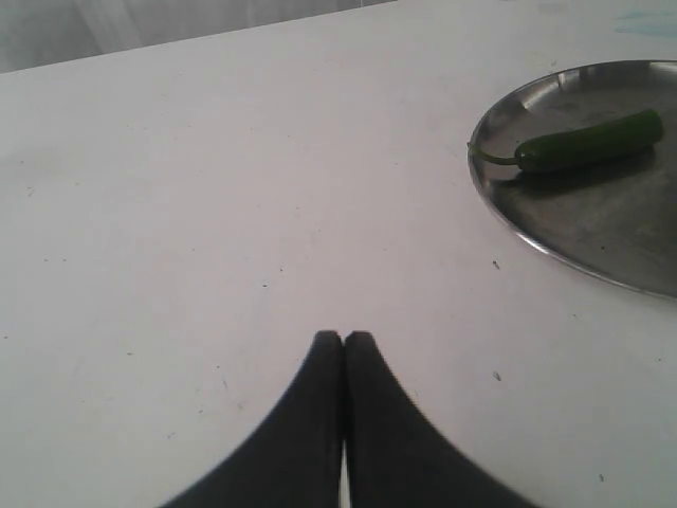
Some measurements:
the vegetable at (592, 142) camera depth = 0.344 meters
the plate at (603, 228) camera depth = 0.308 meters
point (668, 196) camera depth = 0.318 meters
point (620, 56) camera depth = 0.460 meters
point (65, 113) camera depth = 0.563 meters
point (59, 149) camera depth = 0.500 meters
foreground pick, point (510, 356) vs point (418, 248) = point (510, 356)
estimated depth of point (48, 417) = 0.269 meters
